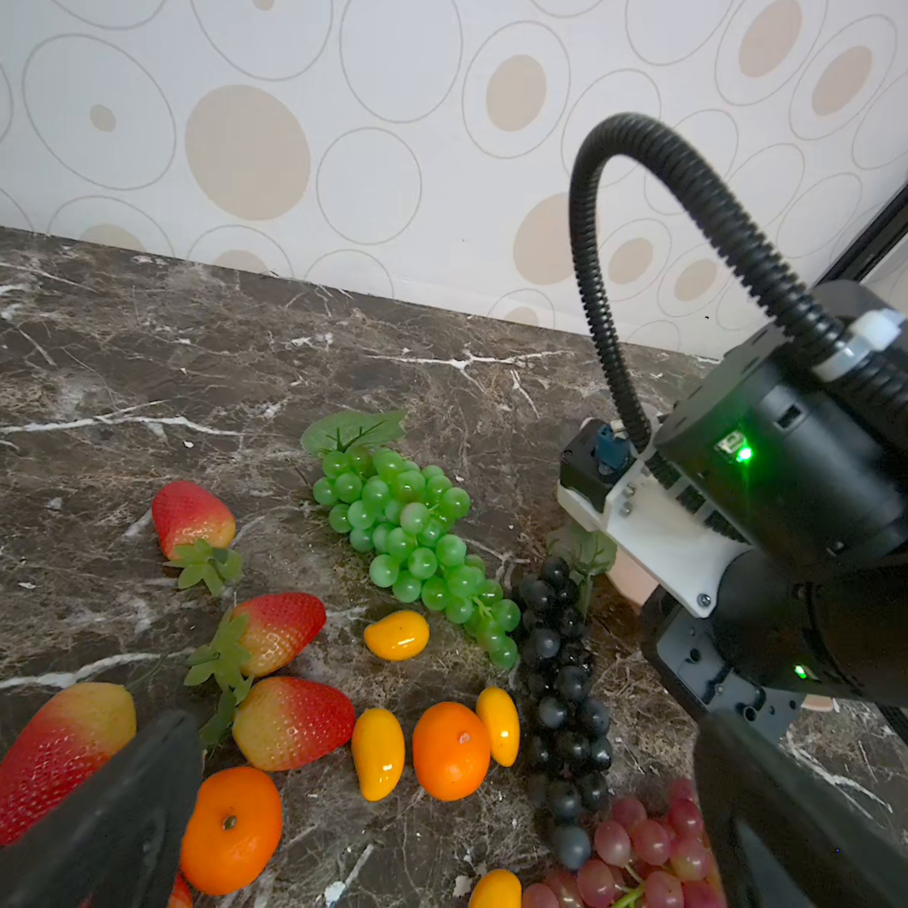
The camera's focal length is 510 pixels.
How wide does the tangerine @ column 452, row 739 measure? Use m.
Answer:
The tangerine @ column 452, row 739: about 0.040 metres.
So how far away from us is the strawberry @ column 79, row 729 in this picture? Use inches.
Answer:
I'd say 8.5 inches.
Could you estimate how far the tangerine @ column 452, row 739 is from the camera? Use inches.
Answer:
Somewhere near 10.5 inches.
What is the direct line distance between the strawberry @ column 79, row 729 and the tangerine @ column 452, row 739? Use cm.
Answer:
My estimate is 17.0 centimetres.
